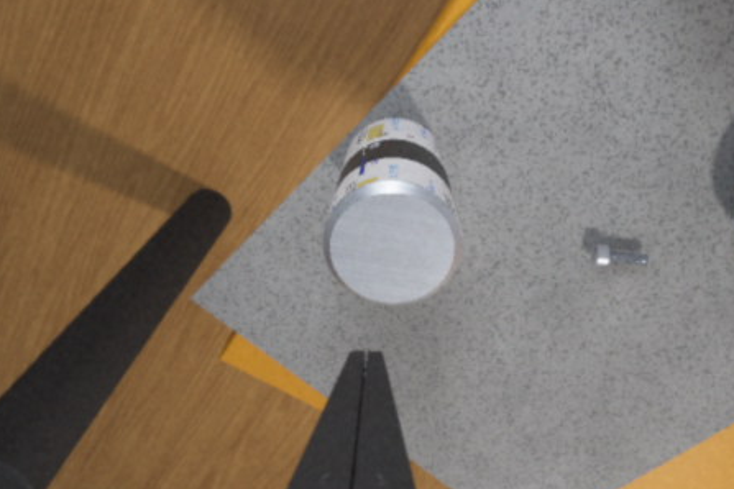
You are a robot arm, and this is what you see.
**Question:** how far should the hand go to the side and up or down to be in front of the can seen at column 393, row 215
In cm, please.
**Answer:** right 0.7 cm, up 1.2 cm

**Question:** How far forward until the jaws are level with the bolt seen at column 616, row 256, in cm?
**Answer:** 19.8 cm

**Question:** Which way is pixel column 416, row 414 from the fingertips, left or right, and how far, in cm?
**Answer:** right 2.7 cm

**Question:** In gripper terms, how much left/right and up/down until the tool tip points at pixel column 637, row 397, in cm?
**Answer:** right 20.9 cm, down 20.2 cm

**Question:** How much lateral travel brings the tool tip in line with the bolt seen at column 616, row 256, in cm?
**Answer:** right 16.2 cm

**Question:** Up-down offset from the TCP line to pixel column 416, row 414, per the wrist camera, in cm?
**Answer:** down 22.4 cm

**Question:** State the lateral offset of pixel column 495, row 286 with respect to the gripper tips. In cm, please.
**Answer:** right 8.2 cm

